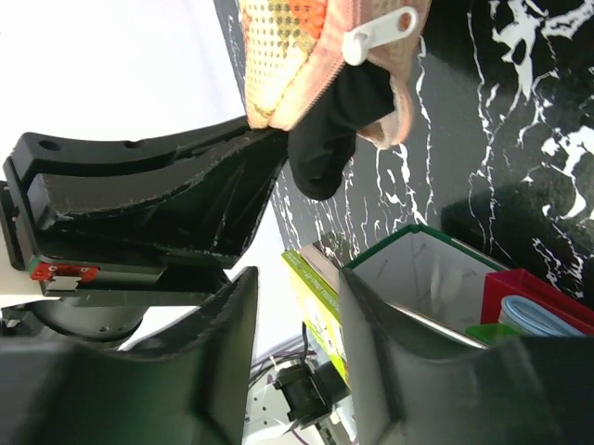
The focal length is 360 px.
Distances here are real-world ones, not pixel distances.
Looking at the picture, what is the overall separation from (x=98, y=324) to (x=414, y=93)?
21.0 cm

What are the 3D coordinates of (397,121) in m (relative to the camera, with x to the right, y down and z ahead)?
(0.039, -0.042, 0.144)

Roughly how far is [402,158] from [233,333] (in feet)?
0.66

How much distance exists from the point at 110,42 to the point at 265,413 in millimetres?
577

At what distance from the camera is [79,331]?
16.3cm

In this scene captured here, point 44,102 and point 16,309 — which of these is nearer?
point 16,309

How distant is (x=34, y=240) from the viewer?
0.397 ft

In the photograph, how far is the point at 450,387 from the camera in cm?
4.5

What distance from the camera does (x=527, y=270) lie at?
0.629ft

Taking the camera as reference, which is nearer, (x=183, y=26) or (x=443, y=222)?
(x=443, y=222)

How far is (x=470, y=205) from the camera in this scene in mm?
213

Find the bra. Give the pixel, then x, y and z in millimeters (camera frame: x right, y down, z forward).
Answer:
[324,134], at (8, -32, 128)

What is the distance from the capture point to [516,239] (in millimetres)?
191

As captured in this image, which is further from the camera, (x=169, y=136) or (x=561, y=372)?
(x=169, y=136)

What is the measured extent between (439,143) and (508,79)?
59 mm

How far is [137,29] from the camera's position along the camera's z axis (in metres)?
0.53

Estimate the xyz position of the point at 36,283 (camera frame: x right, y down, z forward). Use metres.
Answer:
(-0.094, 0.020, 0.128)

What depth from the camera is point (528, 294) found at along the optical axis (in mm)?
170
